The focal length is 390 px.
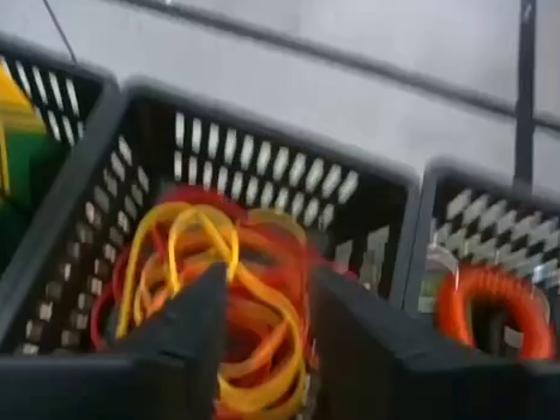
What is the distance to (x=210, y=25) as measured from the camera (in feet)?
4.72

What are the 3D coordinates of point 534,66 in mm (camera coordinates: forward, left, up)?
(1678, -1021, 580)

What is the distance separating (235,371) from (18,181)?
0.341 feet

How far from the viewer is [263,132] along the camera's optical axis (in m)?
0.14

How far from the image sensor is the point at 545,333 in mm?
162

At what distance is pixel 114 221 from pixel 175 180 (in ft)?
0.13

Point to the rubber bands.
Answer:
[271,299]

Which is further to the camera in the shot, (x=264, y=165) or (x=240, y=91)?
(x=240, y=91)

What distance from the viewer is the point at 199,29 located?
1.42 meters

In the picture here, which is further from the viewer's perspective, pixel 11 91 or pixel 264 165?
pixel 264 165

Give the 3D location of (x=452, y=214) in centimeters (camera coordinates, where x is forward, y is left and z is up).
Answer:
(16.4, -6.9, -0.2)

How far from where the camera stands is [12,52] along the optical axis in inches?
5.11

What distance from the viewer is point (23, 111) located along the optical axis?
0.11 meters

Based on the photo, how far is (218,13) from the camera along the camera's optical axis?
1.47m

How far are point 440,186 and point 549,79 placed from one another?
1.90m

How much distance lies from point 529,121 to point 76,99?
1767mm

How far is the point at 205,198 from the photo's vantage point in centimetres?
17.3

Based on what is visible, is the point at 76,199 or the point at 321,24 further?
the point at 321,24
